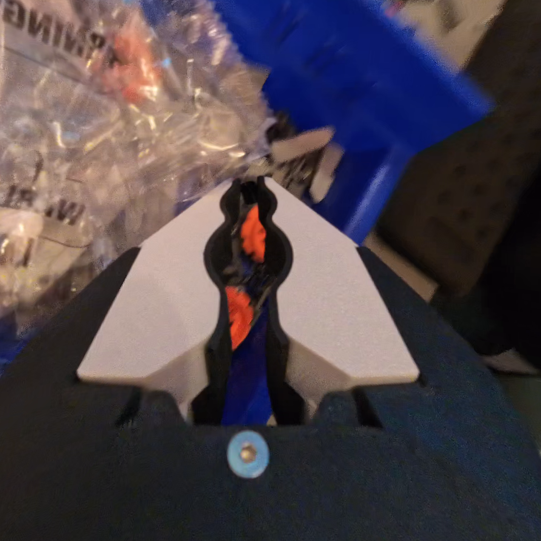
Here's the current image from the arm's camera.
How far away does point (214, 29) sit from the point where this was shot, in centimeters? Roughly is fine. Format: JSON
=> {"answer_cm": 11}
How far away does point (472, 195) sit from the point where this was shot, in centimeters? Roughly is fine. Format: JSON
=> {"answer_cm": 25}
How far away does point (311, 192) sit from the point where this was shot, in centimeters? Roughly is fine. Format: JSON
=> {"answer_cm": 22}
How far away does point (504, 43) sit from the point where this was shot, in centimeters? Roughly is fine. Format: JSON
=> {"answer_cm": 24}
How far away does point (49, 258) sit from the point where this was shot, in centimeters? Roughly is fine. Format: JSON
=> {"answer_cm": 11}
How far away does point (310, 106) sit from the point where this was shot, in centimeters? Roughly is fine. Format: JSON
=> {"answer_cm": 19}
